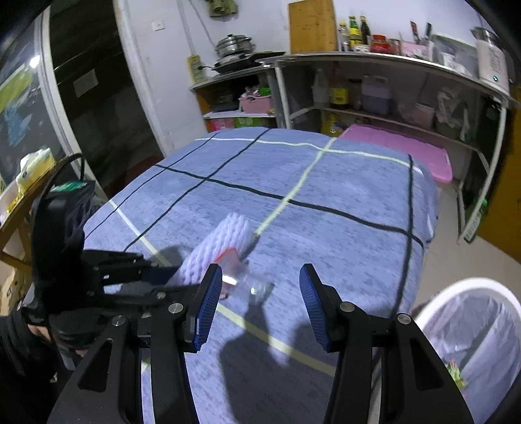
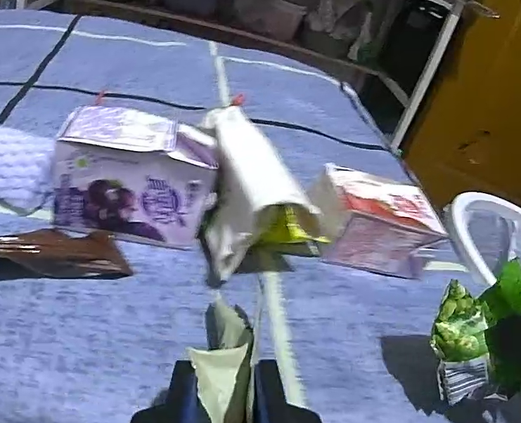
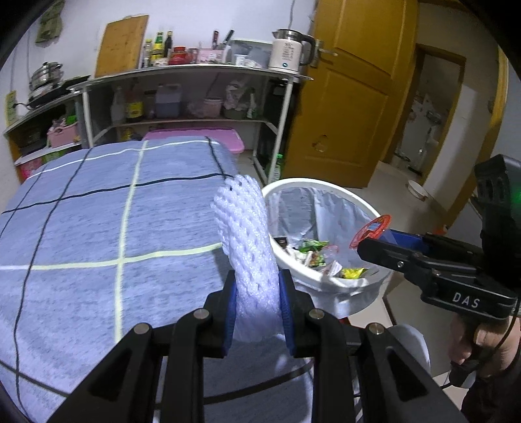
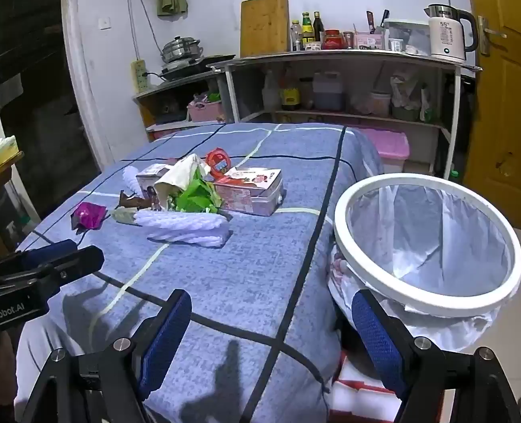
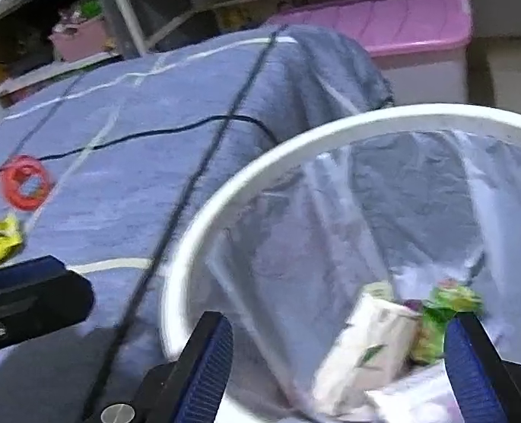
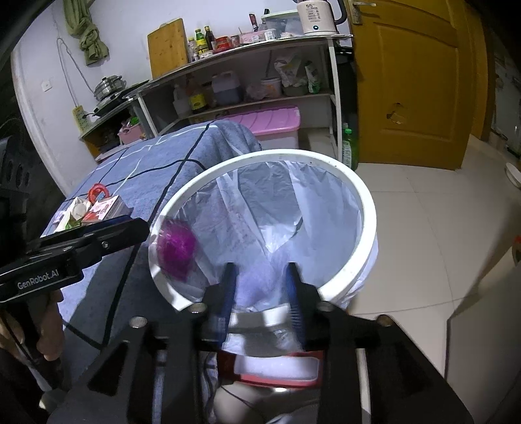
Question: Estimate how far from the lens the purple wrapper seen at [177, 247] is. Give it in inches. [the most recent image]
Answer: I'd say 8.4 inches.

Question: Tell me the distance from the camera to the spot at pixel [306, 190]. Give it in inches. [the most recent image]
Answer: The depth is 11.0 inches.

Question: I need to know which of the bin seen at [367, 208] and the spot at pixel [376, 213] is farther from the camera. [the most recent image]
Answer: The spot at pixel [376, 213], by depth.

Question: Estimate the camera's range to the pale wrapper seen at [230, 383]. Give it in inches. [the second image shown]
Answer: I'd estimate 4.4 inches.

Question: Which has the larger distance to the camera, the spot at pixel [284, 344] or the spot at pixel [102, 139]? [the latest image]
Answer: The spot at pixel [102, 139], it's more distant.

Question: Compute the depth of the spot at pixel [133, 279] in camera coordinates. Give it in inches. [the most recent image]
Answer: 7.0 inches.

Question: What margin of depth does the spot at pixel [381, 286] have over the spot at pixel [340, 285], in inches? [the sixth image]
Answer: Roughly 17.3 inches.

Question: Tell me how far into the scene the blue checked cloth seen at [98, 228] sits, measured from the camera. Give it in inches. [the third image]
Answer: 8.2 inches from the camera.

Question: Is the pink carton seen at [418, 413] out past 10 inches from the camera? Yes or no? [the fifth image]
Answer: no

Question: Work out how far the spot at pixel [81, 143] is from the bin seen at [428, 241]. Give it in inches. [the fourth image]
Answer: I get 143.3 inches.

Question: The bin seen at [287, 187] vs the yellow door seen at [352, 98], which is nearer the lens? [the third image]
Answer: The bin.

